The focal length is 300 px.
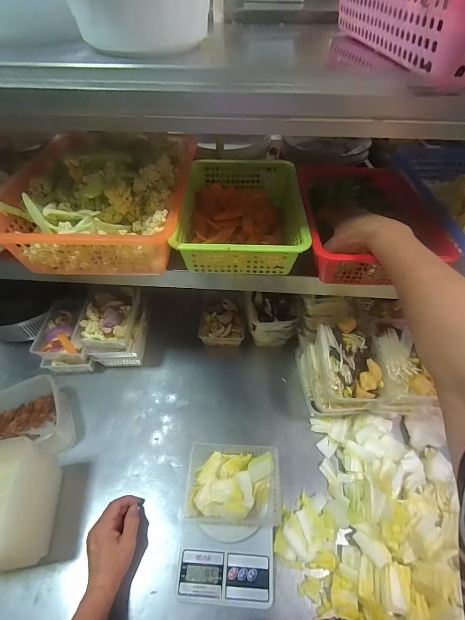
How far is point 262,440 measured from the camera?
2.065ft

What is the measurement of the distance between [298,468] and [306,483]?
2.8cm

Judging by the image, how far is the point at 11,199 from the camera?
0.43m

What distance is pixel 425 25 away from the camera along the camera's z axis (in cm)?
22.3

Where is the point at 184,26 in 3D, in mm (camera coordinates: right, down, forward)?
(-47, -277, 289)

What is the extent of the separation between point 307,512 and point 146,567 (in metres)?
0.29

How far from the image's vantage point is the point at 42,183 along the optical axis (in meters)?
0.46

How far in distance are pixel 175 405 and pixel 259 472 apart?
24.5 centimetres

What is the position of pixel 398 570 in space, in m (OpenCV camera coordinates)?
(0.264, 0.414, 0.472)

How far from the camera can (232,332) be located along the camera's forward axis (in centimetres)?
75.5

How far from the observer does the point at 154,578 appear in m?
0.48

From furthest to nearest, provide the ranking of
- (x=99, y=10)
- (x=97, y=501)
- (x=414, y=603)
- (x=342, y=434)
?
(x=342, y=434)
(x=97, y=501)
(x=414, y=603)
(x=99, y=10)

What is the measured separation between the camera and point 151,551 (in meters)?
0.51

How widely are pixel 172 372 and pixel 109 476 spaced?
0.25 metres

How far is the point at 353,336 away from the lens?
0.61 metres

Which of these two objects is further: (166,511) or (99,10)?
(166,511)

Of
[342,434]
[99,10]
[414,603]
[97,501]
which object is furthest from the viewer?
[342,434]

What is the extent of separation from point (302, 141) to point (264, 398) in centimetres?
63.8

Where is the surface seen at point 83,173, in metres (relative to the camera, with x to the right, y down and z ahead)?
(-0.216, -0.199, 0.432)

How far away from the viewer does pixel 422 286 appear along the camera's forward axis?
0.979ft

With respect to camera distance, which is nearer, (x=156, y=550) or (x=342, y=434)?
(x=156, y=550)

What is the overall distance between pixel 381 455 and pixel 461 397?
0.41 m

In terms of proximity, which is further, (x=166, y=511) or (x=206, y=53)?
(x=166, y=511)
